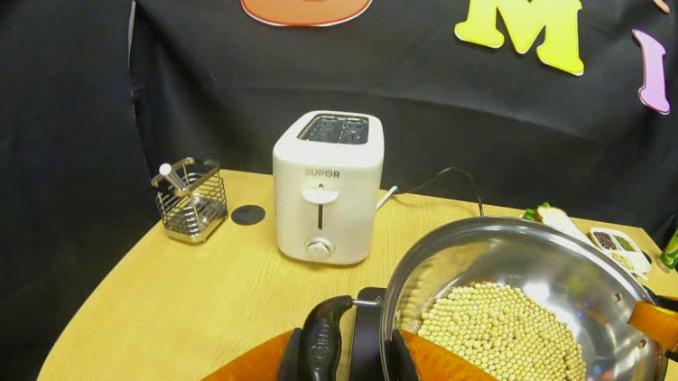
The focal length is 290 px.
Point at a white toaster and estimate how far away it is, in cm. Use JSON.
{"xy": [328, 150], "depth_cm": 29.0}
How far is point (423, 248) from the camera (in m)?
0.204
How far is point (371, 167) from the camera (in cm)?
28.7
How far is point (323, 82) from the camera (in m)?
0.527
